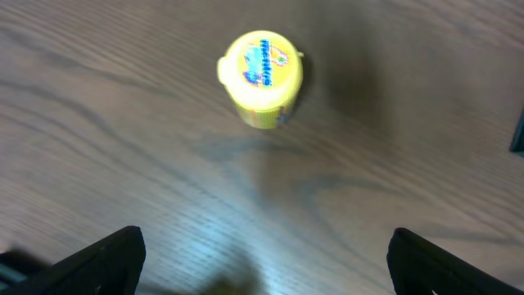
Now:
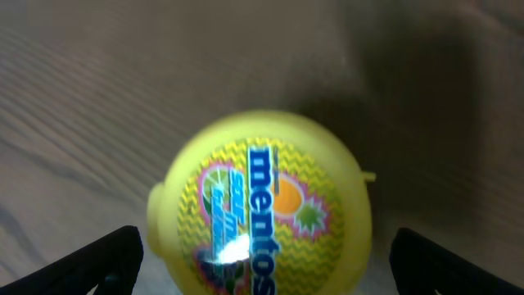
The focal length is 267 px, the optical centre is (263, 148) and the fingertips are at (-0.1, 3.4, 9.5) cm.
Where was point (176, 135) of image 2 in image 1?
[203, 55]
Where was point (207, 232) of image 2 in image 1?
[247, 65]
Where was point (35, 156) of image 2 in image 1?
[105, 73]
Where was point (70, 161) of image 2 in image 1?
[132, 74]
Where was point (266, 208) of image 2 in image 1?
[267, 57]
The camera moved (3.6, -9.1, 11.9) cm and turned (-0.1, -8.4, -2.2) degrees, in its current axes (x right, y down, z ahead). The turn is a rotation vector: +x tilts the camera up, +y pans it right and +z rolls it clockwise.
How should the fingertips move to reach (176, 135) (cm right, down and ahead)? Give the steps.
In image 1: (203, 55)
Lens distortion: small
With the camera's turn undone = (203, 55) rotated by (0.1, 8.4, 2.2) degrees = (247, 55)
Disparity in y = 55 - 135 = -80 px
Pixels from centre = 55 - 148 = -93 px
Depth = (focal length × move down - pixels from centre × move ahead) / disparity = (267 × (-9.1) - (-93) × 11.9) / (-80) = (-2429.7 - (-1106.7)) / (-80) = -1323 / (-80) = 16.5 cm
Right of the camera = (x - centre x) × depth / focal length = (176 - 263) × 16.5 / 267 = -5.4 cm
Down from the camera = (y - centre y) × depth / focal length = (135 - 148) × 16.5 / 267 = -0.8 cm
From the fingertips = (right, down, depth) - fingertips = (-5.4, -0.8, 16.5) - (-0.1, 3.4, 9.5) = (-5.3, -4.2, 7.0) cm
Is that point where the fingertips would close? no
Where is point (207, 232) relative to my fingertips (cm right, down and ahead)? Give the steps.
In image 1: (247, 65)
Lens distortion: small
With the camera's turn undone = (247, 65) rotated by (0.1, 8.4, 2.2) degrees = (289, 64)
Disparity in y = 64 - 232 = -168 px
Pixels from centre = 64 - 148 = -84 px
Depth = (focal length × move down - pixels from centre × move ahead) / disparity = (267 × (-9.1) - (-84) × 11.9) / (-168) = (-2429.7 - (-999.6)) / (-168) = -1430.1 / (-168) = 8.5 cm
Right of the camera = (x - centre x) × depth / focal length = (207 - 263) × 8.5 / 267 = -1.8 cm
Down from the camera = (y - centre y) × depth / focal length = (232 - 148) × 8.5 / 267 = 2.7 cm
From the fingertips = (right, down, depth) - fingertips = (-1.8, 2.7, 8.5) - (-0.1, 3.4, 9.5) = (-1.7, -0.7, -1.0) cm
Is that point where the fingertips would close? maybe
